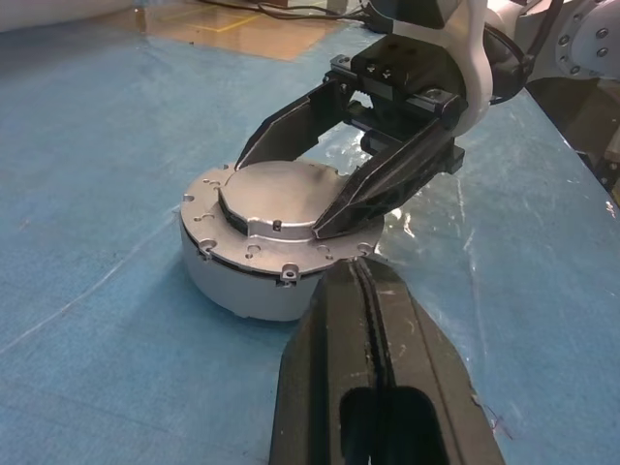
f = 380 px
<question>What's the camera's distance to the point at column 443, row 21?</question>
<answer>159 mm</answer>
<question>How far does the point at column 555, row 133 lie from the point of view of this shot?</question>
<answer>400 mm</answer>
<question>Quick one: the point at column 511, row 147 or the point at column 431, row 90, which is farther out from the camera?</question>
<answer>the point at column 511, row 147</answer>
